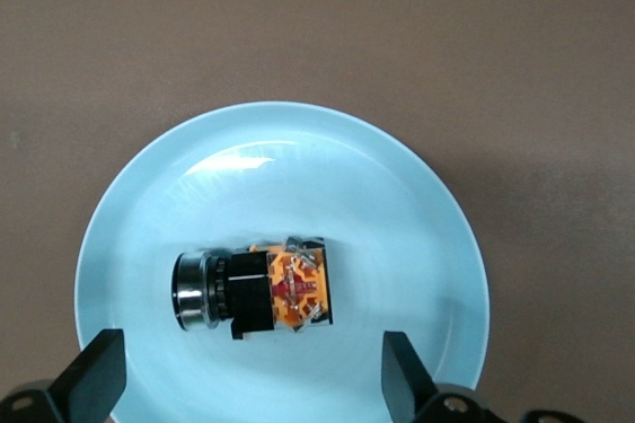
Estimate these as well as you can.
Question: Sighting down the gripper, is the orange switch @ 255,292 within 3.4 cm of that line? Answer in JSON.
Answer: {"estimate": true}

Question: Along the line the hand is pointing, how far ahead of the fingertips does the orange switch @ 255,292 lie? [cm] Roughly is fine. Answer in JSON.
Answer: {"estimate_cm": 2}

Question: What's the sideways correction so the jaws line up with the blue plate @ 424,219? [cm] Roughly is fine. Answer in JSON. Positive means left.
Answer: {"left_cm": -7}

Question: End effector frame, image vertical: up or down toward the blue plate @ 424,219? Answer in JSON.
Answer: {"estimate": "up"}

